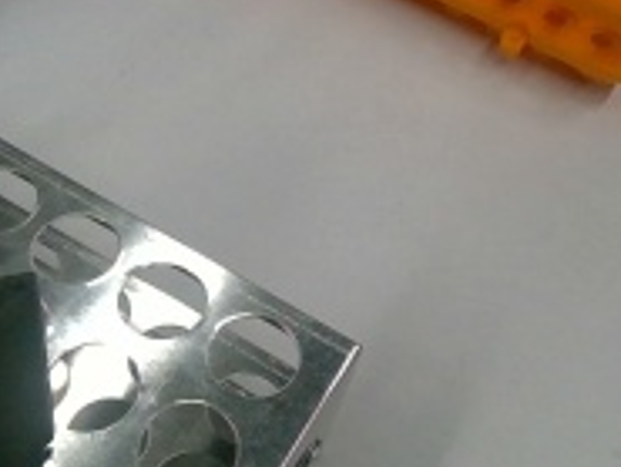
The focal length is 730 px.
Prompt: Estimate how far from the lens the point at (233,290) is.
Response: 6.3 in

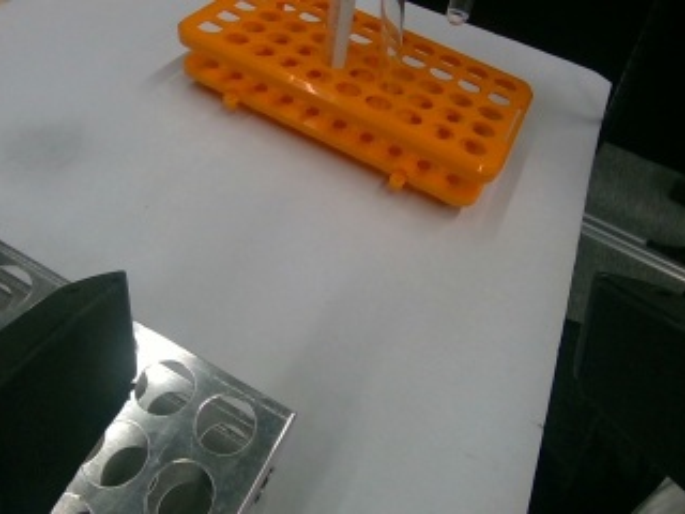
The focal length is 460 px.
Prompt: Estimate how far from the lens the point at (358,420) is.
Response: 9.0 in

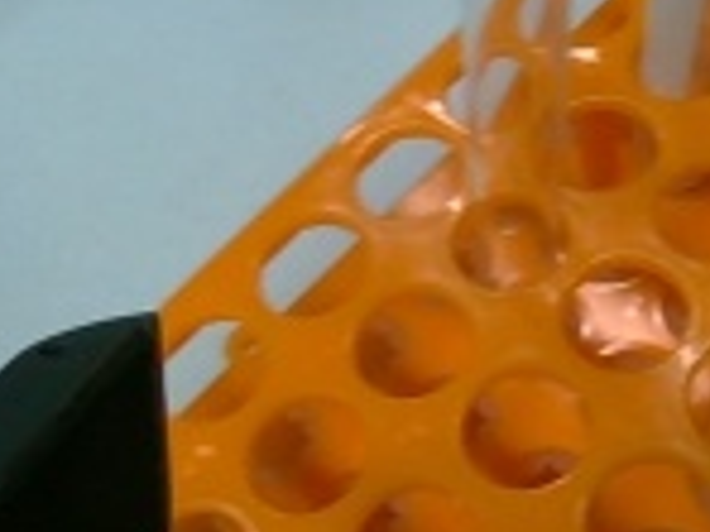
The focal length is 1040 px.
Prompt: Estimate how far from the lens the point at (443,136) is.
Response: 6.9 in

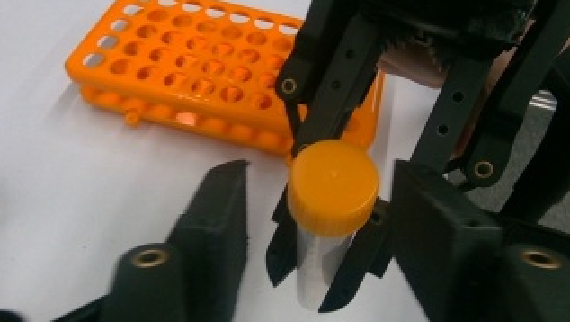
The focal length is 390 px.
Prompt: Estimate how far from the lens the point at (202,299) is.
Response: 2.8 in

